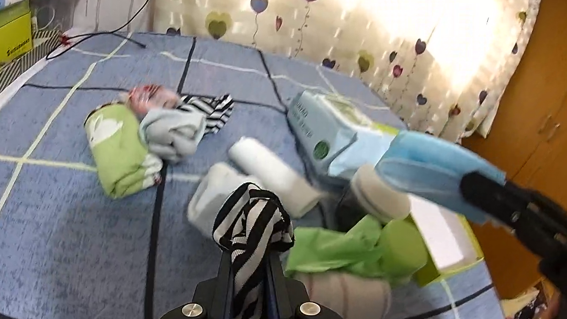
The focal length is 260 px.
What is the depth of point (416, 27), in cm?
61.3
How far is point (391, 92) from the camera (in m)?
0.815
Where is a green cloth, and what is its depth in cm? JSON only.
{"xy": [127, 169], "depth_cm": 20.2}
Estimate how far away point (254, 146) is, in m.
0.276
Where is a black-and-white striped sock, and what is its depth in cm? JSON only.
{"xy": [252, 222], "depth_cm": 11.5}
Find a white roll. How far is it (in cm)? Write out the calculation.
Location: (247, 154)
Opposite edges: (234, 144), (311, 208)
Apparent size = √((311 - 234)² + (208 - 144)²) = 100 px
Real size ≈ 10.4 cm
Depth = focal length · real size / apparent size = 260 · 10.4 / 100 = 27.0 cm
